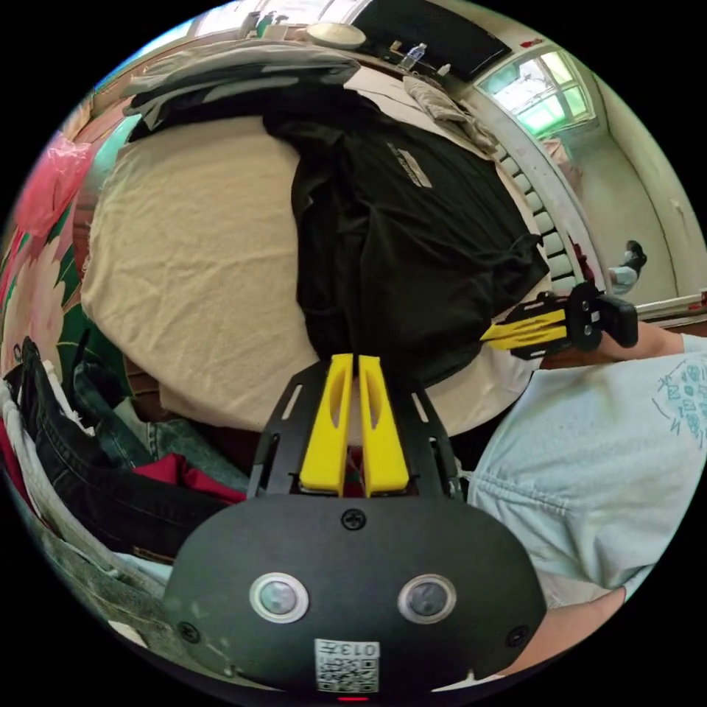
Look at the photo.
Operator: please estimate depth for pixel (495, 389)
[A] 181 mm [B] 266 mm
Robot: [B]
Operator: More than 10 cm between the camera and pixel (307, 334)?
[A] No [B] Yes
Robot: [B]
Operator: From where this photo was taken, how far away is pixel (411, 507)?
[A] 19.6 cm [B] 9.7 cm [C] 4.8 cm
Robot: [C]
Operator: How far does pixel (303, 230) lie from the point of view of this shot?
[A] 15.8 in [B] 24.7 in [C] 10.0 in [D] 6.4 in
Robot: [D]
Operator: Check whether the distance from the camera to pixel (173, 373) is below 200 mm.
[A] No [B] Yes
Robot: [B]
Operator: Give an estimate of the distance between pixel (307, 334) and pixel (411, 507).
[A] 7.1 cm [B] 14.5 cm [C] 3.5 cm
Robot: [B]
